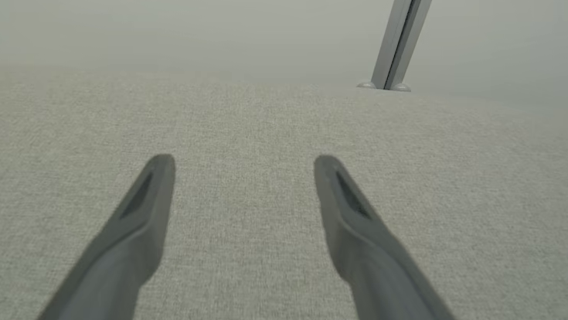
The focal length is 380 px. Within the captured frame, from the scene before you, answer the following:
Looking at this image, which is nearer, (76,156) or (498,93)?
(76,156)

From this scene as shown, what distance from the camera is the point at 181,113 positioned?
345 millimetres

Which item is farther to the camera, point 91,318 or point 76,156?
point 76,156

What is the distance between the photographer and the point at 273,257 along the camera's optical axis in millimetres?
223

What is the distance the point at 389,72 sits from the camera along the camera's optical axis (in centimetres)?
75.4

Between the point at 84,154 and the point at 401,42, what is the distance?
2.047ft

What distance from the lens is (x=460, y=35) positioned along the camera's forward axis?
0.71 m

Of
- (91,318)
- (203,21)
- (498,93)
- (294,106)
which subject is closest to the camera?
(91,318)

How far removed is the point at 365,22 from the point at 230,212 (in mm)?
551

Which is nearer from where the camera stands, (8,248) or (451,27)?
(8,248)

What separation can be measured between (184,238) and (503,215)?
0.22 meters

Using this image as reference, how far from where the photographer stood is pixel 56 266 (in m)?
0.20

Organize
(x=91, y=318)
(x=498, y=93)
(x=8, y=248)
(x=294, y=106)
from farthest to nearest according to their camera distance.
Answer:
(x=498, y=93), (x=294, y=106), (x=8, y=248), (x=91, y=318)

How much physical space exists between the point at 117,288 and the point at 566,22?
86.7 centimetres

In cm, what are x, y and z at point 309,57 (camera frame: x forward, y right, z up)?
(72.0, 4.9, 19.8)

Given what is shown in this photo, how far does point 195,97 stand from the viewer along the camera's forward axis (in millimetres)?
378

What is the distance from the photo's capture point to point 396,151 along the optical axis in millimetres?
324

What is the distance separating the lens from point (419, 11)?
2.220ft

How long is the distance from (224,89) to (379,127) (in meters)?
0.17

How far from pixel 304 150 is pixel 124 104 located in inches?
7.04

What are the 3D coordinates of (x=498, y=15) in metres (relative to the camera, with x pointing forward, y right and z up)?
(0.681, 0.382, 0.260)

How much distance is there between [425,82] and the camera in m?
0.77

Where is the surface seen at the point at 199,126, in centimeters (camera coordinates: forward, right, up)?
(32.5, -7.4, 3.0)
